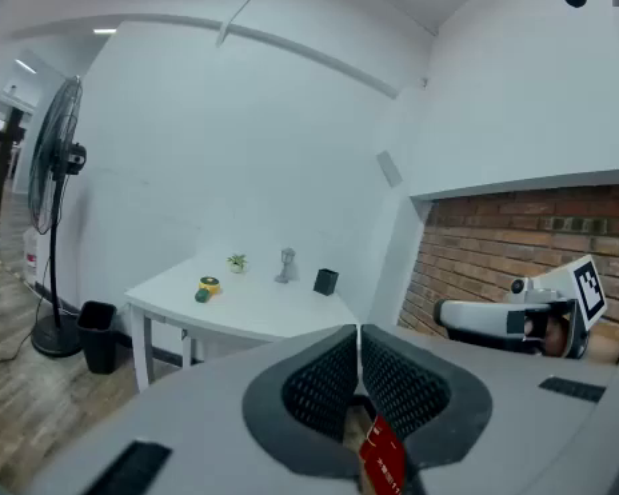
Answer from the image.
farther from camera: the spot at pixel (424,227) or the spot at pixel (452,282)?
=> the spot at pixel (424,227)
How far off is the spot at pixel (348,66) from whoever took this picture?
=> 94.2 cm
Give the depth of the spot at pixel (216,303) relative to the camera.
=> 65.6 cm
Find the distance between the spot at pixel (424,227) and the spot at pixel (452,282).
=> 39.2 cm
